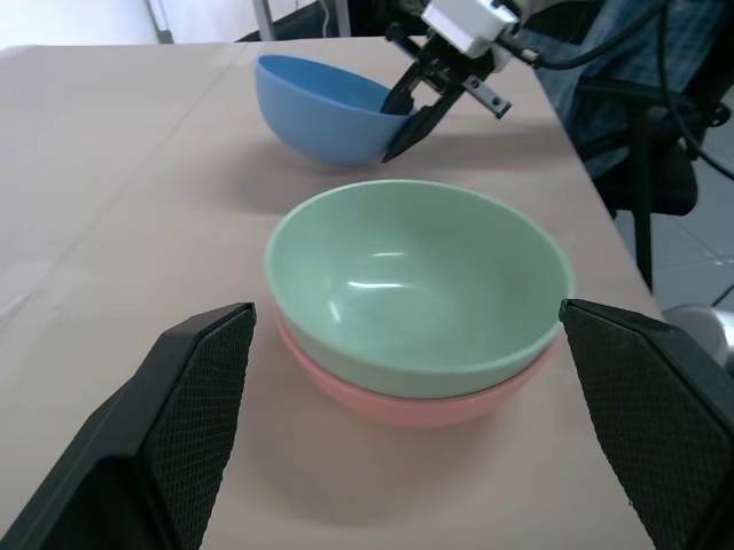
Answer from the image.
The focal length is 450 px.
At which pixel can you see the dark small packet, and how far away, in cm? I don't see any dark small packet in this image.
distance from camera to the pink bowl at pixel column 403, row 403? 17.1 cm
